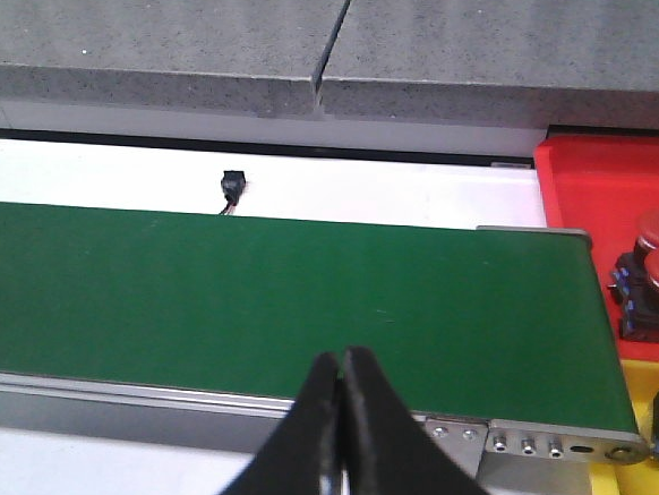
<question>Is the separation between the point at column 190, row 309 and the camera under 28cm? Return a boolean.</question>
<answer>false</answer>
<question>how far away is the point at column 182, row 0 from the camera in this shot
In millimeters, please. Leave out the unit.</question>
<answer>669</answer>
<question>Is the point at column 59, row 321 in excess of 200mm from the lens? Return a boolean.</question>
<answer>true</answer>
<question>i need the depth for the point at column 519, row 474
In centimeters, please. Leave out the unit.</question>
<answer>34.4</answer>
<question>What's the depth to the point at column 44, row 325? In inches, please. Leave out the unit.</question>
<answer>14.2</answer>
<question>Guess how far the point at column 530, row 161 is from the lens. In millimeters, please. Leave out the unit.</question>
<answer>561</answer>
